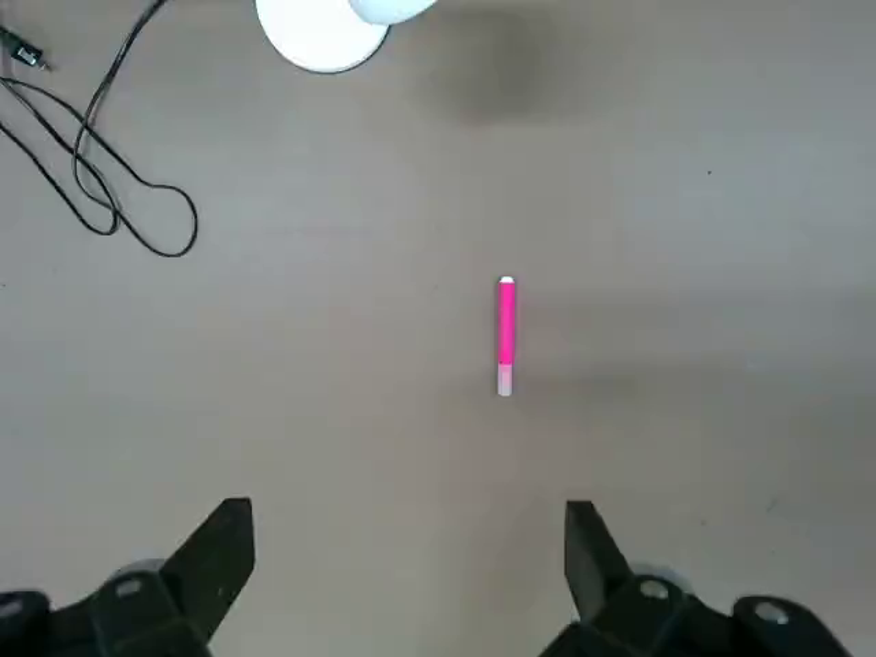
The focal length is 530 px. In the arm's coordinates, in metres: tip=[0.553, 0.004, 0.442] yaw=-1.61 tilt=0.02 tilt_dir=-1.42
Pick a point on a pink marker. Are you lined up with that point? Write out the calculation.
Pink marker: pixel (507, 284)
Spot straight below the gripper: (433, 332)
Offset right in the image ≈ 0.081 m
Offset up in the image ≈ 0.054 m
Image right, in the arm's axes = (cos(yaw), sin(yaw)) = (cos(-1.61), sin(-1.61)) = (-0.039, -0.999)
Image up, in the arm's axes = (-sin(yaw), cos(yaw)) = (0.999, -0.039)
Move = offset right × image right + offset up × image up = 0.081 × (-0.039, -0.999) + 0.054 × (0.999, -0.039) = (0.051, -0.083) m
Goal = tip + move = (0.553, 0.004) + (0.051, -0.083) = (0.604, -0.079) m
Distance to move = √(0.051² + (-0.083)²) = 0.097 m
Lined up (within 0.02 m)? 0.097 ≥ 0.02, so no
